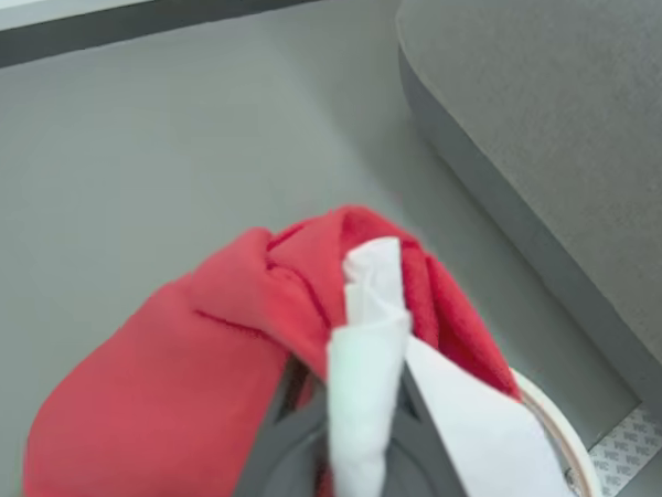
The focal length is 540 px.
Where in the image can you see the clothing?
(156,415)

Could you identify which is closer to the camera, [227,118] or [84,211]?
[84,211]

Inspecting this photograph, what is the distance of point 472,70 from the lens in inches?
17.81

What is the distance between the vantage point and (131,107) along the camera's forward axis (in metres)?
0.563

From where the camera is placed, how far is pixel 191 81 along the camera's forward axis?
0.599 m

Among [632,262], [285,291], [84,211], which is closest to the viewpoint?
[285,291]

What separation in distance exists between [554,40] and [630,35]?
52mm

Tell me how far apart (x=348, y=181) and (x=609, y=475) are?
0.375m

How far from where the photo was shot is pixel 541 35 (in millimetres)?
389

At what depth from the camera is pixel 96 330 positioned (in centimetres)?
43.4

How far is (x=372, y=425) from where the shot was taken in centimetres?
7.1

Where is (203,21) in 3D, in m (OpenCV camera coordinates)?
(-0.148, -0.263, 0.645)

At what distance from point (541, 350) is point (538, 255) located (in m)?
0.100

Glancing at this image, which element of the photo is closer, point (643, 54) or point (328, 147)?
point (643, 54)

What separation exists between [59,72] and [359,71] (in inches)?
13.06

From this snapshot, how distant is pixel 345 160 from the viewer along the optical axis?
58.7cm

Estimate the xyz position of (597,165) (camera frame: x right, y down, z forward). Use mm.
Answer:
(190, -59, 386)

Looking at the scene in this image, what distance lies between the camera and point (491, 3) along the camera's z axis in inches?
16.34
